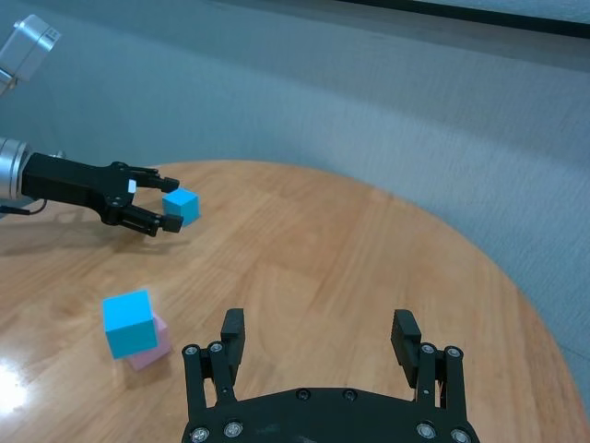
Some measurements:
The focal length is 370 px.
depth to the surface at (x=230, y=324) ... 155 millimeters
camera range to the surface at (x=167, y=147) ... 871 millimeters
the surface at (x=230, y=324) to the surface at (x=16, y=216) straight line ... 395 millimeters
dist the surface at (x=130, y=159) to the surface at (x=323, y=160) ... 648 millimeters
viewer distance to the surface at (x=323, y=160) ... 607 millimeters
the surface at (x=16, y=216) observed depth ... 415 millimeters
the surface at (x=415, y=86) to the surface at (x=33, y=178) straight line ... 442 millimeters
